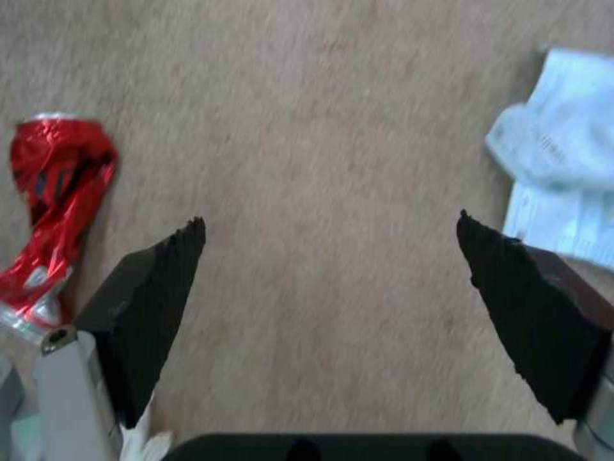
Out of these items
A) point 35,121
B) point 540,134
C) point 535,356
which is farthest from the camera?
point 35,121

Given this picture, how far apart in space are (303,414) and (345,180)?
12.5 centimetres

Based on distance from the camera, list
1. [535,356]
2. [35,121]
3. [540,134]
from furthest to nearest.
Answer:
[35,121] > [540,134] > [535,356]

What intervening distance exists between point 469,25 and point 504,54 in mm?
29

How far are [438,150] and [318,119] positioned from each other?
8.7cm

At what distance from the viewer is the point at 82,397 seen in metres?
0.062

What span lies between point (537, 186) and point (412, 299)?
3.69 inches

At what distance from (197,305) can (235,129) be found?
103mm

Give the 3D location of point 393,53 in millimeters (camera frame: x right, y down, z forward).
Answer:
(63, -99, 229)

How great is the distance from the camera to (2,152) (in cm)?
26.5

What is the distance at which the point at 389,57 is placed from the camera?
22.9 cm

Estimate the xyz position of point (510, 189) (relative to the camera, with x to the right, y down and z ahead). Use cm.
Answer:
(13.6, -2.2, 20.8)

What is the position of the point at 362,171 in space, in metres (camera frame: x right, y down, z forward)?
(0.039, -0.033, 0.223)

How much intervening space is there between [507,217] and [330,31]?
0.527 ft

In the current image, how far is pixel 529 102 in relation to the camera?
0.644ft

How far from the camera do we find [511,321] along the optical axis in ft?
0.303

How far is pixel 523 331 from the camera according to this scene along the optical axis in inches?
3.46

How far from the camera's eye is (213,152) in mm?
239

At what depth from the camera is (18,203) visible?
0.844 feet

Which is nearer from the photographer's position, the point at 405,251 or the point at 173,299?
the point at 173,299

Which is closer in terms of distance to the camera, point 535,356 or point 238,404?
point 535,356

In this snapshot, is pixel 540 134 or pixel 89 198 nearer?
pixel 540 134

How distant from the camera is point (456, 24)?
226 mm
